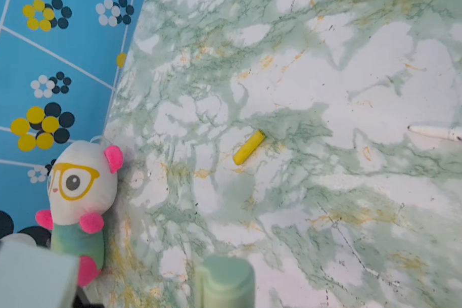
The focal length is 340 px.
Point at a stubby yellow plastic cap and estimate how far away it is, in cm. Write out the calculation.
Location: (249, 147)
Edges: (235, 163), (263, 132)
Size in the image = sqrt((263 - 235)^2 + (163 - 132)^2) = 42 px
True size: about 4.2 cm
Distance = focal length * true size / size in the image = 340 * 4.2 / 42 = 34.0 cm
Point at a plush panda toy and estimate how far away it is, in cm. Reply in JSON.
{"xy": [81, 192], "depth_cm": 45.8}
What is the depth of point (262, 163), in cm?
34.3
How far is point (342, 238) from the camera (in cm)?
27.6
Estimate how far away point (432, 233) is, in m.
0.236
